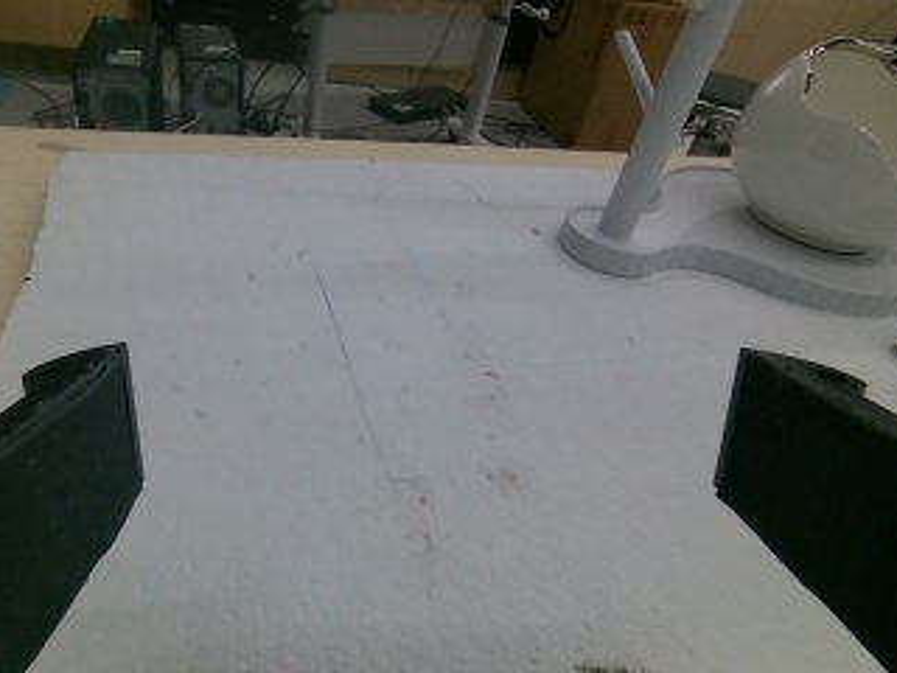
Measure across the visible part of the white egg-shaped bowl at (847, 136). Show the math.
Physical size: about 12.6 cm
Opposite edges: (846, 40), (846, 250)
Apparent size = 250 - 40 = 210 px
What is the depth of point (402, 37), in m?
1.84
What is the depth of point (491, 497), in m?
0.21
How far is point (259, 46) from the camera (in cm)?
255.0
